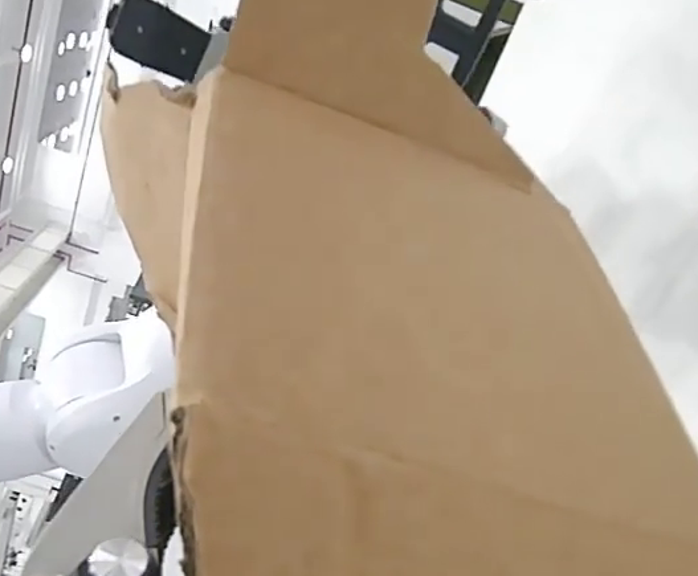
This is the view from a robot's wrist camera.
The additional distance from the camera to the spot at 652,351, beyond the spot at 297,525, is 0.284 meters.
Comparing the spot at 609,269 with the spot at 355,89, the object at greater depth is the spot at 609,269.
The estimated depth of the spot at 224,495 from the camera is 0.060 meters.
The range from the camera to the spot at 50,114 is 6.124 meters.
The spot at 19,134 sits 6.179 meters from the camera.
